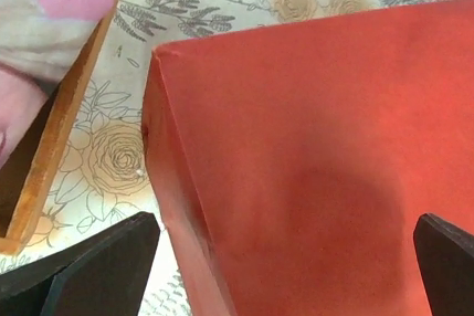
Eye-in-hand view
distance from fingertips to the red paper bag @ (304, 141)? Roughly is fine. Reply in plain English.
Answer:
approx 3 cm
